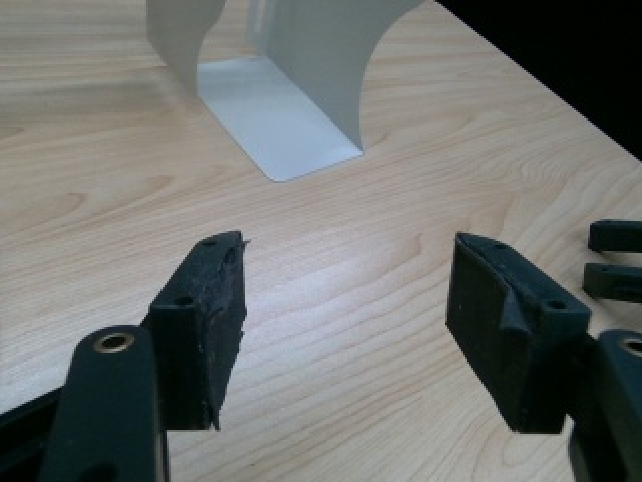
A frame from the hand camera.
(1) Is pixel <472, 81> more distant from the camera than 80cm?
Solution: No
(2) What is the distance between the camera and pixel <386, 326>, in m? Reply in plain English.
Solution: Pixel <386, 326> has a depth from the camera of 0.239m.
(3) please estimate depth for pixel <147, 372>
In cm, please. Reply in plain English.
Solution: From where the picture was taken, pixel <147, 372> is about 5.9cm away.
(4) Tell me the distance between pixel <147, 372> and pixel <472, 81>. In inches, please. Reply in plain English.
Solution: The distance separating pixel <147, 372> and pixel <472, 81> is roughly 19.2in.
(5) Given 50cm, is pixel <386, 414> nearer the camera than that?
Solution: Yes
